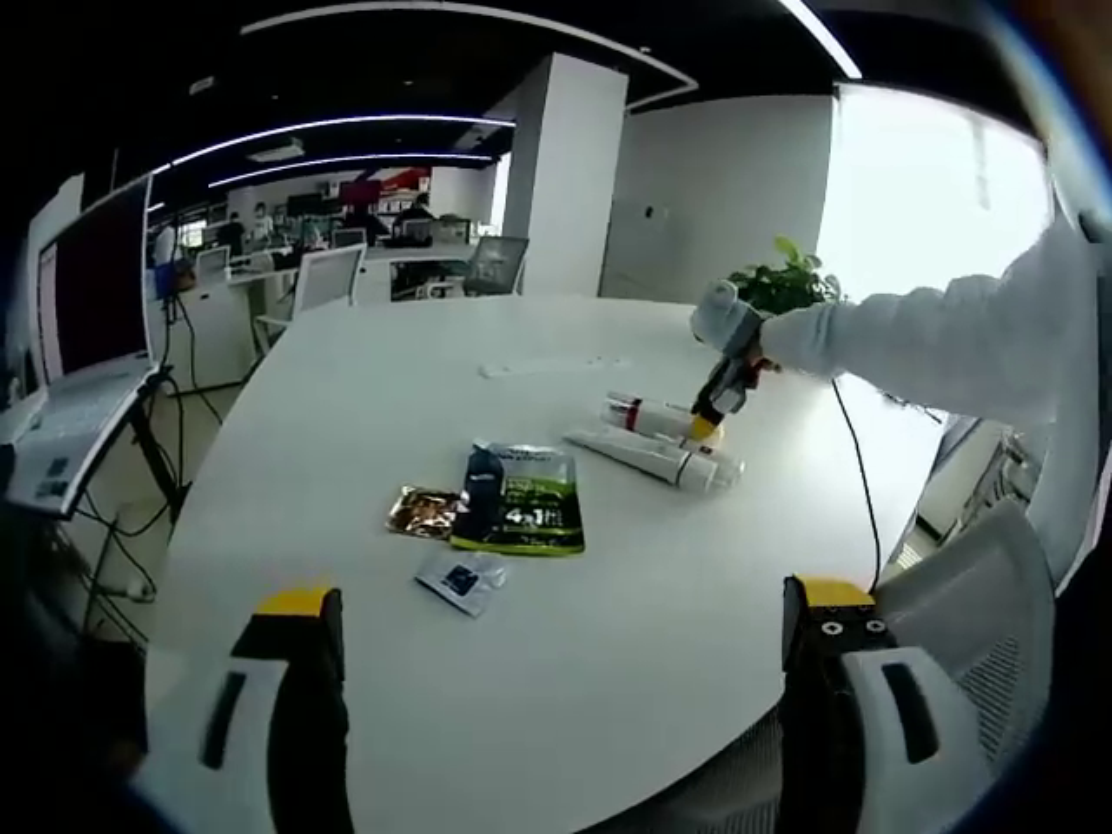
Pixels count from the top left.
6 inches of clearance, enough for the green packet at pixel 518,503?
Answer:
yes
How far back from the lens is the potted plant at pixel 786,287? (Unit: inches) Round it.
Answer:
about 35 inches
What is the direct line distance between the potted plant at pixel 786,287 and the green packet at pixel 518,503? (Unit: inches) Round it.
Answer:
about 39 inches
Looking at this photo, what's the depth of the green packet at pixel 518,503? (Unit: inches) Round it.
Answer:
about 14 inches
